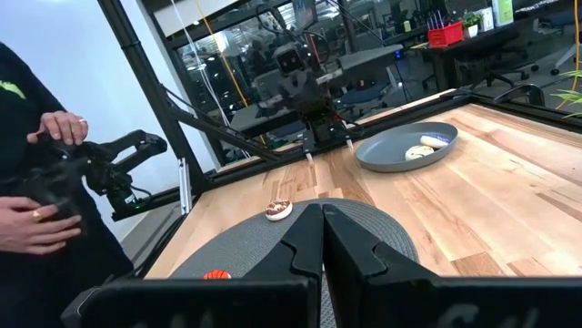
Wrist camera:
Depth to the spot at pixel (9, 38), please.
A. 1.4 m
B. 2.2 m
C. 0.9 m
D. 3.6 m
B.
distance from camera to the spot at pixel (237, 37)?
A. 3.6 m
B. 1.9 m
A.
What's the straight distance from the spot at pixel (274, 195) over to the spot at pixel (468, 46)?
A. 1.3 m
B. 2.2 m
B.
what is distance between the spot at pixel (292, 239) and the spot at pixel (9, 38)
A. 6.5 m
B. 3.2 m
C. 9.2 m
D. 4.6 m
B.
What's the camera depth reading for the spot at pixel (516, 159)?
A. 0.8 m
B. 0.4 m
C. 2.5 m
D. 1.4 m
B.
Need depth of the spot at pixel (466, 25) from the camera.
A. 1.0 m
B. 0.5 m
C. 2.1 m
C.
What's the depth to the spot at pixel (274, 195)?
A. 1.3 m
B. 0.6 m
B.
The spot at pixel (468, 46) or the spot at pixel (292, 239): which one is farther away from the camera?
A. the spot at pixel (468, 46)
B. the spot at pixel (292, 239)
A.
